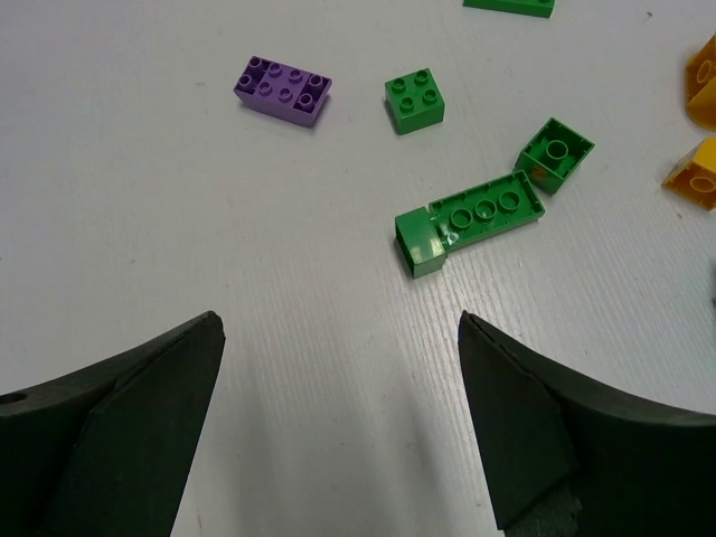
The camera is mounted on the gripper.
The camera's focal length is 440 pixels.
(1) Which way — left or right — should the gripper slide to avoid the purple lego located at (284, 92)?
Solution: right
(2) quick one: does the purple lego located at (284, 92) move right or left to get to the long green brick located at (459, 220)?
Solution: right
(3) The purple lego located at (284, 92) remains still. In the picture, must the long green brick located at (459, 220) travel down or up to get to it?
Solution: up
